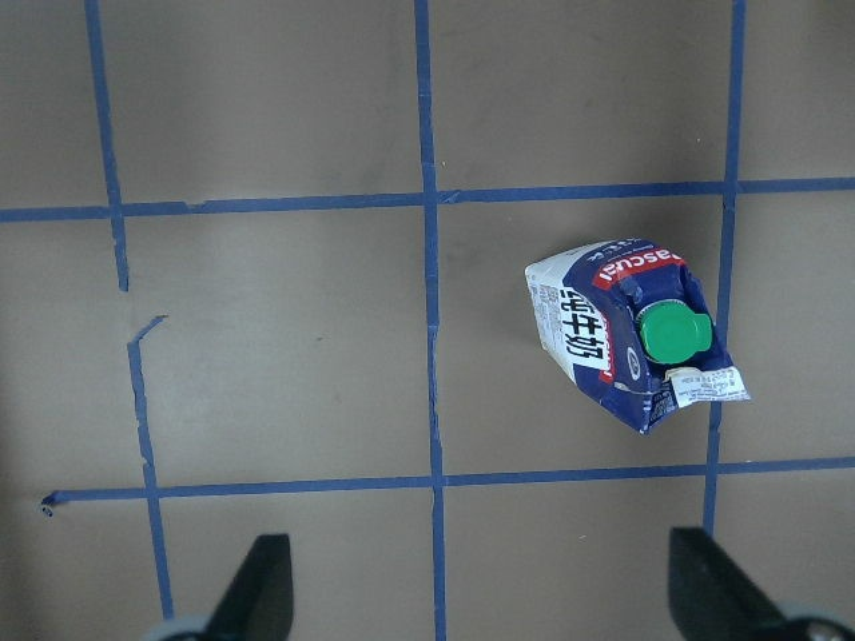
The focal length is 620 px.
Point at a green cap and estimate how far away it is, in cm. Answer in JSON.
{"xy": [675, 333], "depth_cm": 31.3}
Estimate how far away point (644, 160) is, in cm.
48.2
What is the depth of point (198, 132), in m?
0.471
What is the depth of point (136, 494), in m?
0.529
